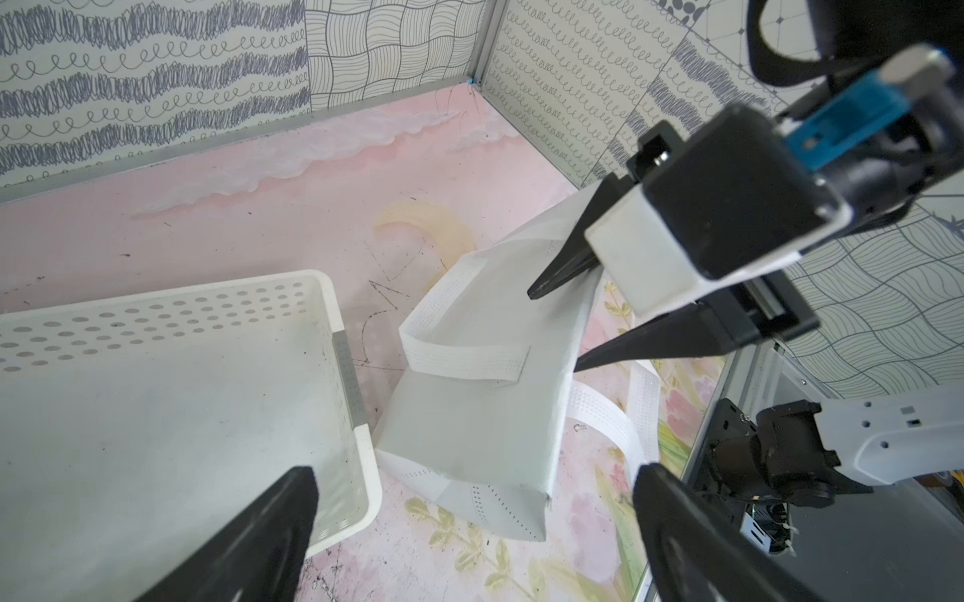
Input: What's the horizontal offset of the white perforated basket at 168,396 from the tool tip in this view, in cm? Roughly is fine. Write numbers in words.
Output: left: twenty-eight centimetres
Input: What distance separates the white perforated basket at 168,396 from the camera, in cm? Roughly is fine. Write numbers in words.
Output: thirty-one centimetres
